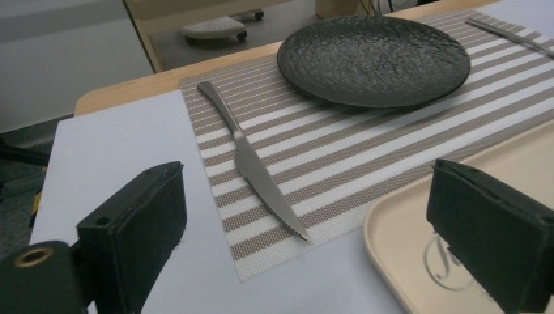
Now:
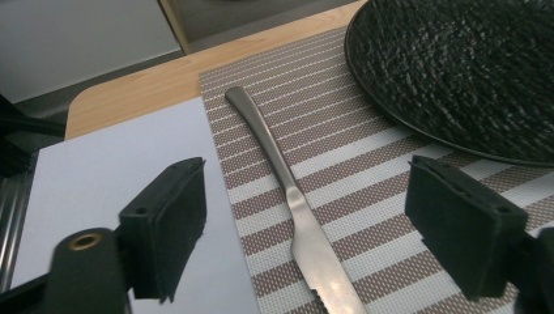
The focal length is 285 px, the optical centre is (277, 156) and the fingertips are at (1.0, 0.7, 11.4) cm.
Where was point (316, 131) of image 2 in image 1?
[257, 105]
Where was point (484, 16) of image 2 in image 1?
[360, 31]
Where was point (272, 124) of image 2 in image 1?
[228, 102]
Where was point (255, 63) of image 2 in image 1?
[220, 71]
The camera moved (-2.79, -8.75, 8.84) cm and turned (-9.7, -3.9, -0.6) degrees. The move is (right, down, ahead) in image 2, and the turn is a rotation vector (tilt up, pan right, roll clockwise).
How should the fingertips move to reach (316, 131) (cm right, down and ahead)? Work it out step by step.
Match in image 1: (257, 105)
Lens distortion: small
With the camera's turn undone = (257, 105) rotated by (9.7, 3.9, 0.6) degrees = (277, 53)
Disparity in y = 53 - 131 = -78 px
Pixels from centre = 53 - 156 = -103 px
Depth = (focal length × move down - pixels from centre × move ahead) / disparity = (285 × (-8.75) - (-103) × 8.84) / (-78) = (-2493.75 - (-910.52)) / (-78) = -1583.23 / (-78) = 20.3 cm
Right of the camera = (x - centre x) × depth / focal length = (316 - 277) × 20.3 / 285 = 2.8 cm
Down from the camera = (y - centre y) × depth / focal length = (131 - 156) × 20.3 / 285 = -1.8 cm
Offset = (right, down, depth) - fingertips = (2.8, -1.8, 20.3) - (1.0, 0.7, 11.4) = (1.8, -2.5, 8.9) cm
Between the fingers? no
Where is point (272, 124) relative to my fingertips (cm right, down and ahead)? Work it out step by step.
Match in image 1: (228, 102)
Lens distortion: small
With the camera's turn undone = (228, 102) rotated by (9.7, 3.9, 0.6) degrees = (247, 50)
Disparity in y = 50 - 124 = -74 px
Pixels from centre = 50 - 156 = -106 px
Depth = (focal length × move down - pixels from centre × move ahead) / disparity = (285 × (-8.75) - (-106) × 8.84) / (-74) = (-2493.75 - (-937.04)) / (-74) = -1556.71 / (-74) = 21.0 cm
Right of the camera = (x - centre x) × depth / focal length = (272 - 277) × 21.0 / 285 = -0.4 cm
Down from the camera = (y - centre y) × depth / focal length = (124 - 156) × 21.0 / 285 = -2.4 cm
Offset = (right, down, depth) - fingertips = (-0.4, -2.4, 21.0) - (1.0, 0.7, 11.4) = (-1.4, -3.1, 9.6) cm
Between the fingers? no
